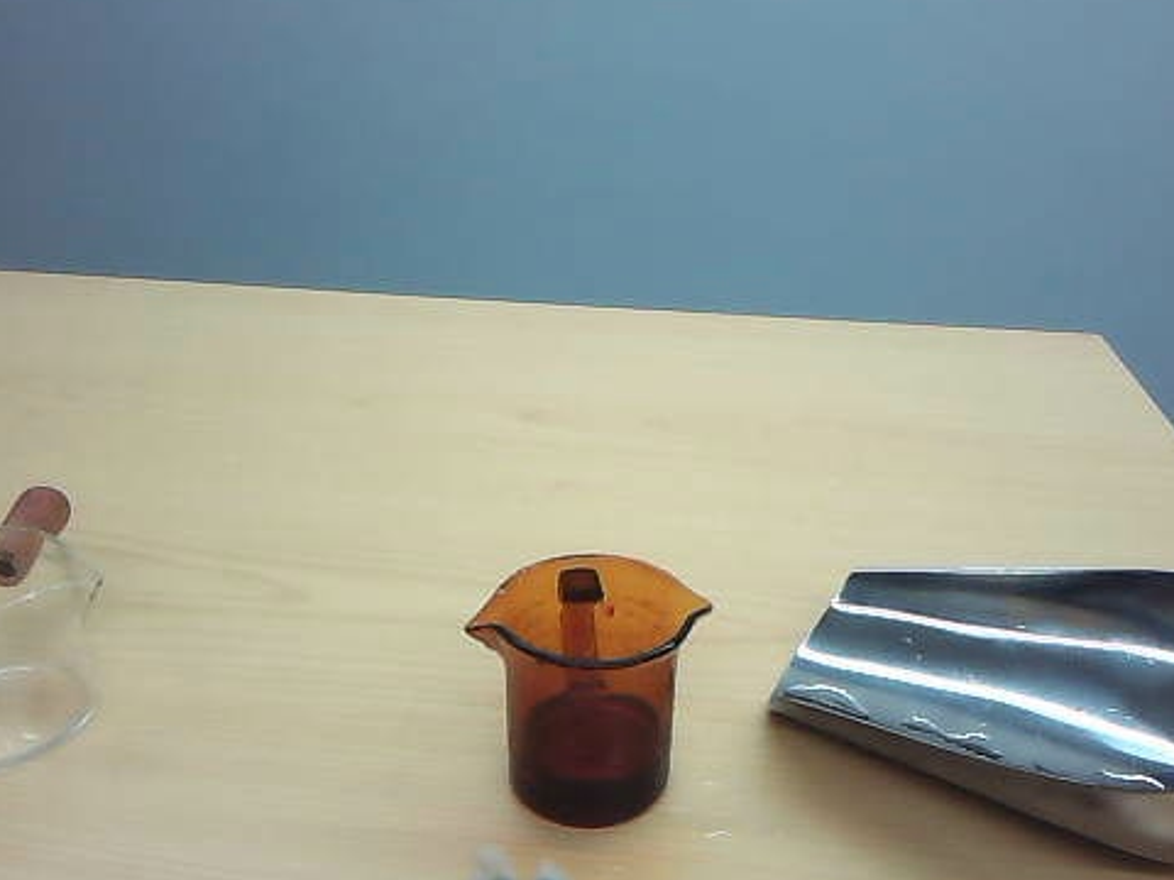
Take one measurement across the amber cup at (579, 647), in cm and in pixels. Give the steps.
Real span: about 7.8 cm
Edge pixels: (538, 812), (603, 557)
Span in pixels = sqrt((603 - 538)^2 + (812 - 557)^2) = 263 px
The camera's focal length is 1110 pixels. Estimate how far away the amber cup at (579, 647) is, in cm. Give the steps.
Depth = focal length * real span / span in pixels = 1110 * 7.8 / 263 = 32.9 cm
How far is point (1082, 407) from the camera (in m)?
0.623
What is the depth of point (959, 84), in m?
1.682
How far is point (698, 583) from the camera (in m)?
0.448
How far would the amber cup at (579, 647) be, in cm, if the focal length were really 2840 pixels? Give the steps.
Depth = focal length * real span / span in pixels = 2840 * 7.8 / 263 = 84.2 cm
